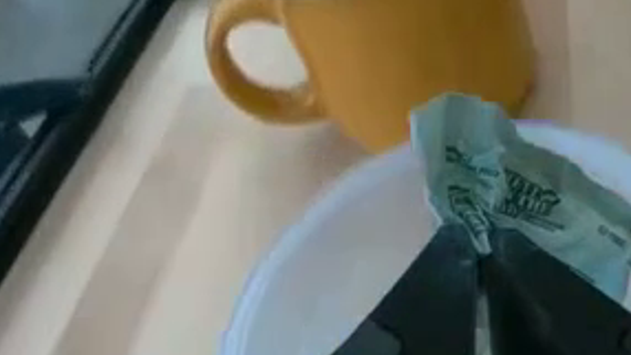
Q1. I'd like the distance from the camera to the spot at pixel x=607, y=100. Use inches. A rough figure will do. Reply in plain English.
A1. From where the picture was taken, the spot at pixel x=607, y=100 is about 11 in away.

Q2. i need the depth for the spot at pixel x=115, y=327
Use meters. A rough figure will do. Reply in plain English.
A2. The range from the camera to the spot at pixel x=115, y=327 is 0.31 m.

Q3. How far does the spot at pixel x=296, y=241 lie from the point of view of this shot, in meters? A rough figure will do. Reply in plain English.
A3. From the viewpoint of this photo, the spot at pixel x=296, y=241 is 0.18 m away.

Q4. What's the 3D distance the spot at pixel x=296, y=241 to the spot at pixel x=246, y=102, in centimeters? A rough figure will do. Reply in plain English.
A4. The vector from the spot at pixel x=296, y=241 to the spot at pixel x=246, y=102 has a length of 15 cm.

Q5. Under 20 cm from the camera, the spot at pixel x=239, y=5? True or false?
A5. False.

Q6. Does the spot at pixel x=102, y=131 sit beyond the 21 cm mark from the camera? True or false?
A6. True.

